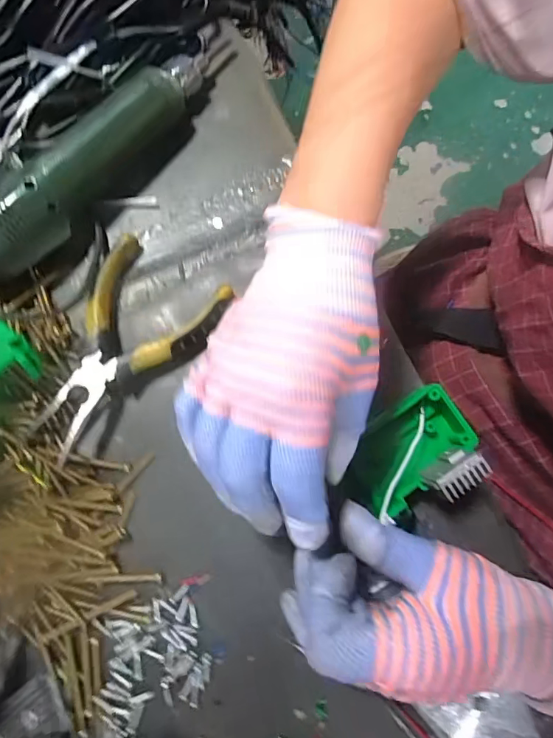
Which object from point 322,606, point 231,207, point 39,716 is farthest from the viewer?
point 231,207

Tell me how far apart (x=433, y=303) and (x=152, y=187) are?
25.3 centimetres

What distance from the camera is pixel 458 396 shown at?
0.364m

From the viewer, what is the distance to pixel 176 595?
0.953 ft

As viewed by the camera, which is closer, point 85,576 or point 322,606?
point 322,606

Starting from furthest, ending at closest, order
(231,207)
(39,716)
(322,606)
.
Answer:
(231,207), (39,716), (322,606)

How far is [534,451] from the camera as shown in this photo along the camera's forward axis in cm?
33.9

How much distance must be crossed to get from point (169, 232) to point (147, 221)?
0.066 feet

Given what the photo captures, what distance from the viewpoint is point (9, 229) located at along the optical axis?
11.32 inches

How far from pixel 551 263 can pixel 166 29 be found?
32.6cm

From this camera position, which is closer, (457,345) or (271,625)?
(271,625)

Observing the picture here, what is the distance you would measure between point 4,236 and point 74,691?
27.6cm

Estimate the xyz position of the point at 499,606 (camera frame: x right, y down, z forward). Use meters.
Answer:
(0.101, 0.107, 0.207)

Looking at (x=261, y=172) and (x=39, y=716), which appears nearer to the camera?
(x=39, y=716)

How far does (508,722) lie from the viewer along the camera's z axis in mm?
266

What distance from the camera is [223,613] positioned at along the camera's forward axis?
289mm

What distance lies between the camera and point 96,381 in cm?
29.3

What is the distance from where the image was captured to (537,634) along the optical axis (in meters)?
0.204

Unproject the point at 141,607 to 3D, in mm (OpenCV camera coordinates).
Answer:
(-83, 146, 289)

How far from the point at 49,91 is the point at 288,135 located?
17.4cm

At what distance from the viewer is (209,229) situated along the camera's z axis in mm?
332

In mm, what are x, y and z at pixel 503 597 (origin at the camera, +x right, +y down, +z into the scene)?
(105, 105, 212)

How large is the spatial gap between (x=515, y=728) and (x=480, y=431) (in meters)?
0.188
